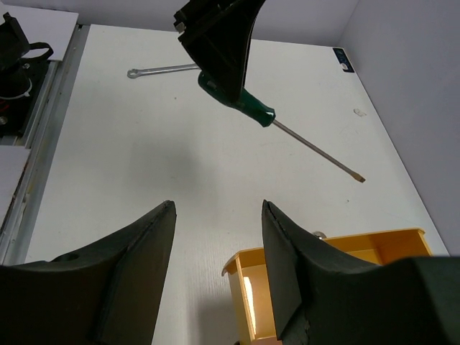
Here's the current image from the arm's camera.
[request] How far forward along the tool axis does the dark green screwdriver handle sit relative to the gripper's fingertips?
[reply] 18.6 cm forward.
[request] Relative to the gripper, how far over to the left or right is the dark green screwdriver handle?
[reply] From here, 2.6 cm right.
